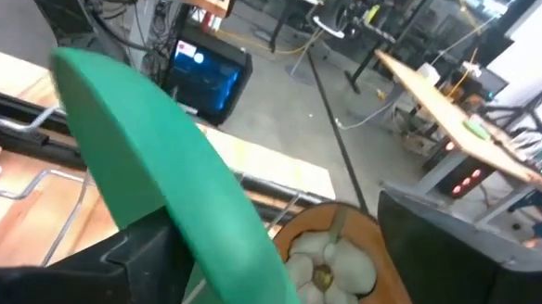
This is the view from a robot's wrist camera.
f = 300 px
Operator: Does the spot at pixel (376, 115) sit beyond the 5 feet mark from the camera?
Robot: Yep.
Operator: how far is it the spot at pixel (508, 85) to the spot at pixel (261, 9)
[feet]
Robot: 10
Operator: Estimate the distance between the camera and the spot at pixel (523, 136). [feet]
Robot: 9
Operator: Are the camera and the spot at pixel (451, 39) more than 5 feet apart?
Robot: Yep.
